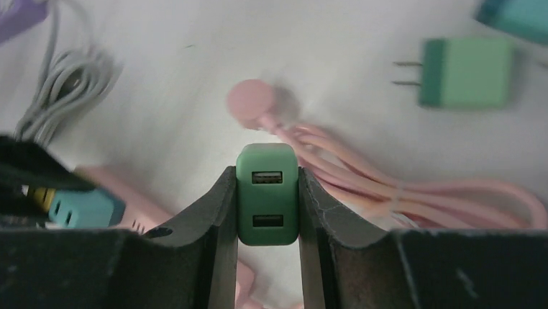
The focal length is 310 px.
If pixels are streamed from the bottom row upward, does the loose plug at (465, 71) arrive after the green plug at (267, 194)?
yes
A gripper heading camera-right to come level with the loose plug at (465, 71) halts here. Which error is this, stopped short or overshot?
stopped short
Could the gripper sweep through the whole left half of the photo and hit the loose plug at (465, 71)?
no
